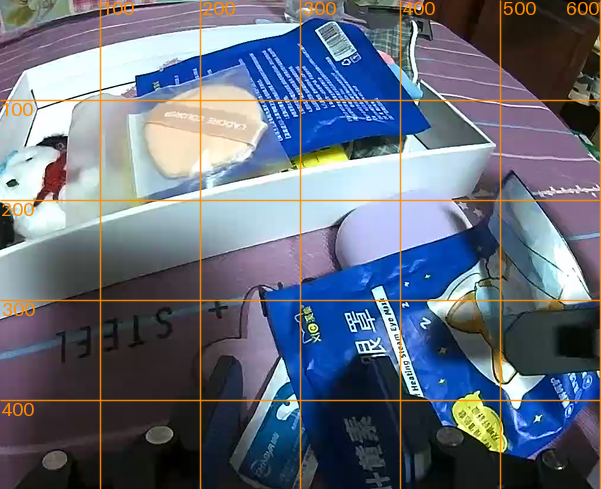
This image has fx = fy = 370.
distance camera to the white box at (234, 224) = 144 mm
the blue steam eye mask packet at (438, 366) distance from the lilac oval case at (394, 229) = 61 mm
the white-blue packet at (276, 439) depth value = 111 mm
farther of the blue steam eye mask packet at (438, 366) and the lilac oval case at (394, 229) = The lilac oval case
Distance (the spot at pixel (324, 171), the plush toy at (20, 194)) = 134 mm
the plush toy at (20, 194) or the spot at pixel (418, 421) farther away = The plush toy at (20, 194)
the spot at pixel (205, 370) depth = 124 mm
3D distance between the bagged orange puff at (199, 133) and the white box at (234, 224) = 40 mm
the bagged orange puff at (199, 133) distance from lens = 139 mm
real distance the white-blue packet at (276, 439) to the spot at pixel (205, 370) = 36 mm
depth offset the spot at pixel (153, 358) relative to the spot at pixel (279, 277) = -29 mm
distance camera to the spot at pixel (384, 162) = 149 mm
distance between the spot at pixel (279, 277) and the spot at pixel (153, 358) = 62 mm
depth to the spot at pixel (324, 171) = 140 mm
